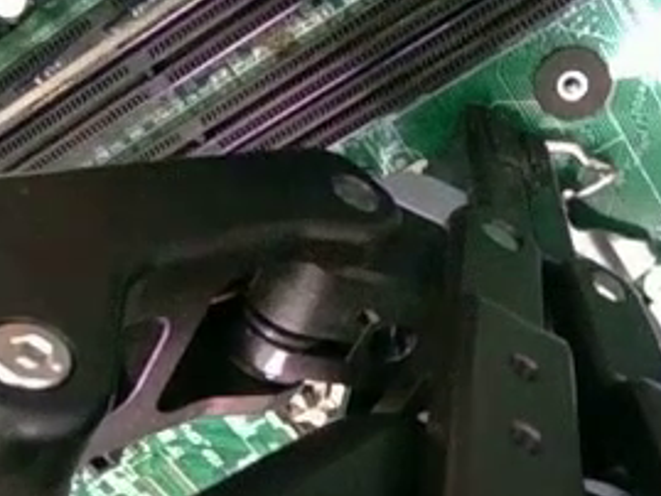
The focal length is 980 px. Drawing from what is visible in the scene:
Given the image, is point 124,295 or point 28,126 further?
point 28,126

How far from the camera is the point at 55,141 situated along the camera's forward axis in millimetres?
154

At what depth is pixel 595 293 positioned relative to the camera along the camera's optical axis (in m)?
0.12

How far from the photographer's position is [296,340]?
114 mm

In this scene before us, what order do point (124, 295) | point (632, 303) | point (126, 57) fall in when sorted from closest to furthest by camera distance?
1. point (124, 295)
2. point (632, 303)
3. point (126, 57)

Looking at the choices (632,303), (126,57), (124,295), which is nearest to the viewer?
(124,295)

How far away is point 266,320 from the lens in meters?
0.11

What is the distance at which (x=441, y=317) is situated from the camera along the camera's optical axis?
0.339 ft

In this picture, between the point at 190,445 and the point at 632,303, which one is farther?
the point at 190,445

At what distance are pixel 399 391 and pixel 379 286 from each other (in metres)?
0.01

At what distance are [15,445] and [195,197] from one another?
0.04 m

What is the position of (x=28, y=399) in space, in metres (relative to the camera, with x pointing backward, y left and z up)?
(-0.072, 0.021, -0.011)

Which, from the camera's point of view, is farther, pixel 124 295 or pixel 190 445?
pixel 190 445

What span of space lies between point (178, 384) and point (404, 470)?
0.110ft

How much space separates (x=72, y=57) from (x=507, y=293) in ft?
0.23

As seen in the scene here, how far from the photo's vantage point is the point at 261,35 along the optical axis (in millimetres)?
145

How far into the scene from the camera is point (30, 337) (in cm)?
7.6

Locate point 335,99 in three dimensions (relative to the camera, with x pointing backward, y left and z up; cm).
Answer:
(-14.8, -0.1, 2.3)

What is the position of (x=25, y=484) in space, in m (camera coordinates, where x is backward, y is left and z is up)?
(-0.074, 0.022, -0.017)

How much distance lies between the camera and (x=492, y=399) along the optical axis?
85mm

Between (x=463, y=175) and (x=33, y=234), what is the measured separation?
71 millimetres

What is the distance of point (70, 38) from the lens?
0.15 metres
